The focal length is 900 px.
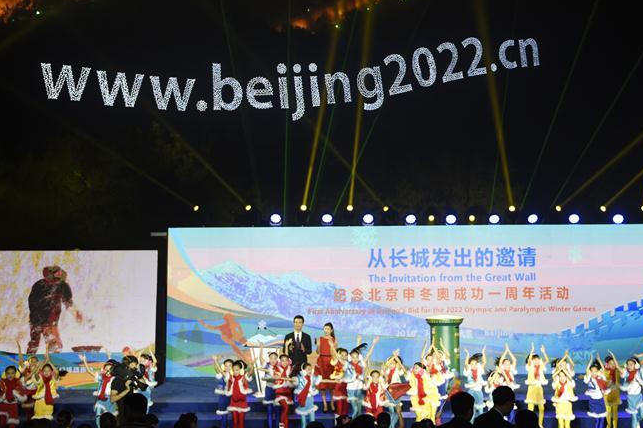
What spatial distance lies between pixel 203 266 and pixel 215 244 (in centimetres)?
41

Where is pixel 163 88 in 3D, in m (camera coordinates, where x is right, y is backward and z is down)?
(-3.83, -21.59, -3.04)

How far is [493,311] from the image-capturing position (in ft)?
47.1

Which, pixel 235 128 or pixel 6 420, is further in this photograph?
pixel 235 128

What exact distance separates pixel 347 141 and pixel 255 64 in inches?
113

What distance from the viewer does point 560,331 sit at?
14.3 m

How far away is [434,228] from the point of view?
14.4 m

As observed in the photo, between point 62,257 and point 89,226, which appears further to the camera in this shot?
point 89,226

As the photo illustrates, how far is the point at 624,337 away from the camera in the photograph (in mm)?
14360

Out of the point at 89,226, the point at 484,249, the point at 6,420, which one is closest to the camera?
the point at 6,420

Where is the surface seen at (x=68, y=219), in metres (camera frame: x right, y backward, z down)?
(-5.19, -18.30, 0.11)

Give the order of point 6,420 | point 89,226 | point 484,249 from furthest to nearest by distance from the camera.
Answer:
1. point 89,226
2. point 484,249
3. point 6,420

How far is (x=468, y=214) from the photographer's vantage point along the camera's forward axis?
47.5 feet

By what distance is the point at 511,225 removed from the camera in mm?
14406

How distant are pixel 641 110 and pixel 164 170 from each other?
33.8ft

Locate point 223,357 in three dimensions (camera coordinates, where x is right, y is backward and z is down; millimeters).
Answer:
(-1582, -14510, 2313)

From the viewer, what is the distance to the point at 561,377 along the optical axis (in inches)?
460

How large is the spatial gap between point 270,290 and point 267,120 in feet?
22.7

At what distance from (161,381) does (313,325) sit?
262 centimetres

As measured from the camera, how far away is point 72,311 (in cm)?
1447

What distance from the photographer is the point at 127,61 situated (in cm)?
2057

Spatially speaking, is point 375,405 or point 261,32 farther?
point 261,32

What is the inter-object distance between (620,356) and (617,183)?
534cm
